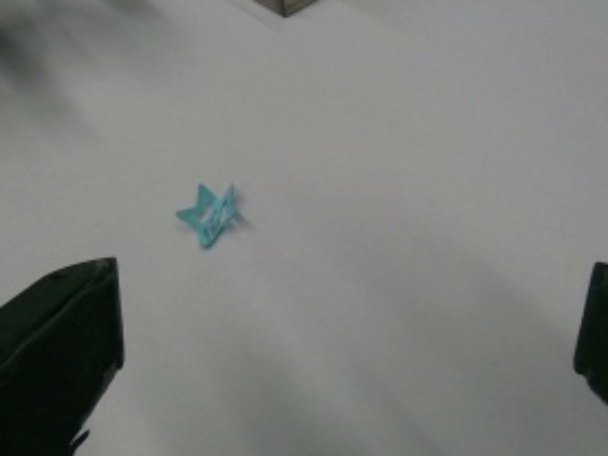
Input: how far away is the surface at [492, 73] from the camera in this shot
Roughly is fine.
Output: Depth: 0.24m.
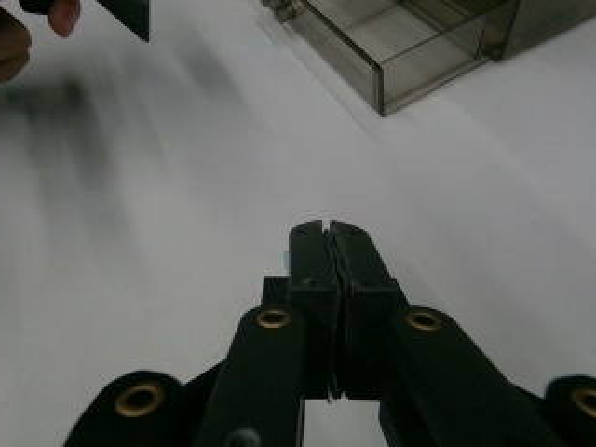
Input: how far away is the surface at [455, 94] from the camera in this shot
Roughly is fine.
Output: Depth: 0.22m.
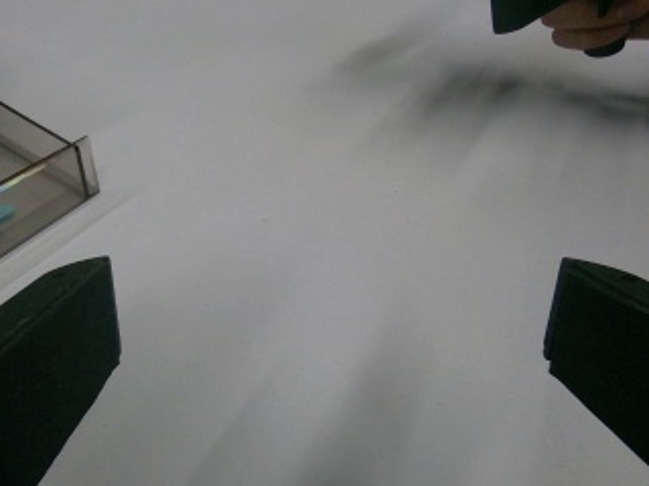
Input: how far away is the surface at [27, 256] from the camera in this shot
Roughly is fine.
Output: Depth: 0.16m.
